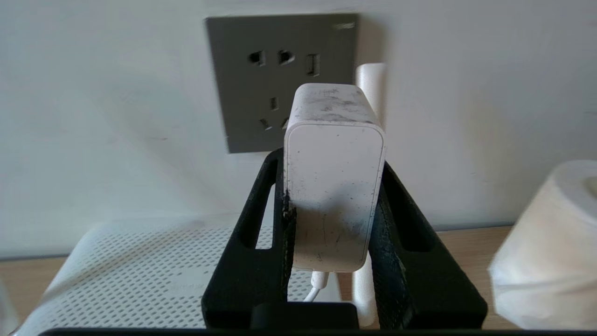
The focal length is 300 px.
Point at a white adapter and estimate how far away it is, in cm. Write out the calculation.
Position in the image: (334, 145)
Opposite edges: (284, 176), (380, 179)
Size in pixels = sqrt((380 - 284)**2 + (179 - 176)**2) = 96 px
Real size ~ 2.9 cm
Distance from the camera = focal length * real size / size in pixels = 300 * 2.9 / 96 = 9.1 cm
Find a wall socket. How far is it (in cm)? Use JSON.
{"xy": [276, 52], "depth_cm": 18.7}
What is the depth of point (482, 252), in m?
0.27
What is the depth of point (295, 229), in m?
0.10
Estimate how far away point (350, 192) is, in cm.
9.5
